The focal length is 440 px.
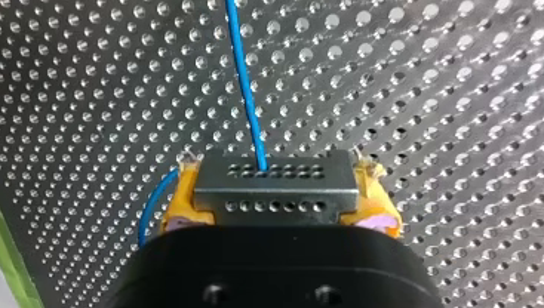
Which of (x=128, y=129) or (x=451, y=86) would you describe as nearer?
(x=451, y=86)

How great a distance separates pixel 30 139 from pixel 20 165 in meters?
0.037

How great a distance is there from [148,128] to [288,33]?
0.481ft

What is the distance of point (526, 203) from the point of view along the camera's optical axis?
0.303 metres

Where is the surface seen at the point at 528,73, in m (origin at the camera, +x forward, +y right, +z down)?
(0.267, 0.154, -0.048)

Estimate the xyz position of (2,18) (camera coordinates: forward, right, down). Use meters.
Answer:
(0.374, -0.223, -0.112)

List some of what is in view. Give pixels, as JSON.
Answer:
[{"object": "connector", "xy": [273, 188]}, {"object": "blue cable", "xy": [243, 65]}]

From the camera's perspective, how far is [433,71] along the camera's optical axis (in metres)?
0.283

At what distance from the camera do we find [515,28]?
26.0 cm

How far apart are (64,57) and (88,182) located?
0.120 m

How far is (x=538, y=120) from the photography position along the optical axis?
0.907 feet

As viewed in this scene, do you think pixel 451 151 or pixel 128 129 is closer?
pixel 451 151

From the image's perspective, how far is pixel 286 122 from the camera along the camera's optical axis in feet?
1.081

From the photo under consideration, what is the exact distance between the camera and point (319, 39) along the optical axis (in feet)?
0.975

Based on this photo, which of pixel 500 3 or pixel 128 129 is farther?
pixel 128 129

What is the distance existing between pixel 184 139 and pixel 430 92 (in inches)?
7.60

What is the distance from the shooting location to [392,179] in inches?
12.77

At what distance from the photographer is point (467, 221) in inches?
12.67
